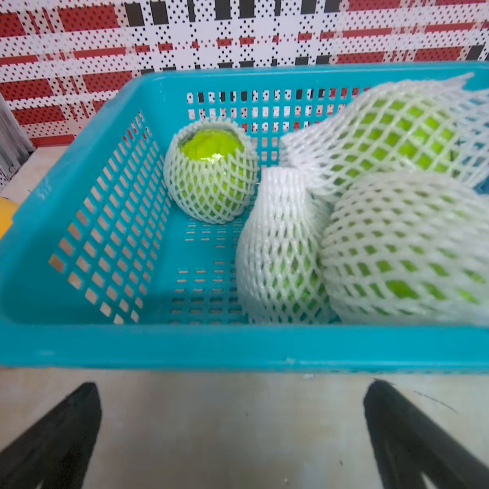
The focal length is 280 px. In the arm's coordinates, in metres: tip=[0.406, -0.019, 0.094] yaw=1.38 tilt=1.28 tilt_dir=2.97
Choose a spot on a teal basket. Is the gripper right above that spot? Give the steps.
Teal basket: at (217, 347)
Spot straight below the gripper: (232, 397)
Error right in the image ≈ -0.003 m
Error up in the image ≈ 0.006 m
Image right, in the arm's axes = (cos(yaw), sin(yaw)) = (cos(1.38), sin(1.38)) = (0.190, 0.982)
Image up, in the arm's axes = (-sin(yaw), cos(yaw)) = (-0.982, 0.190)
Move = error right * image right + error up * image up = -0.003 * (0.190, 0.982) + 0.006 * (-0.982, 0.190) = (-0.006, -0.002) m
Goal = tip + move = (0.406, -0.019) + (-0.006, -0.002) = (0.400, -0.021) m
Distance to move = sqrt((-0.006)^2 + (-0.002)^2) = 0.006 m
Lined up (within 0.02 m)? 0.006 < 0.02, so yes
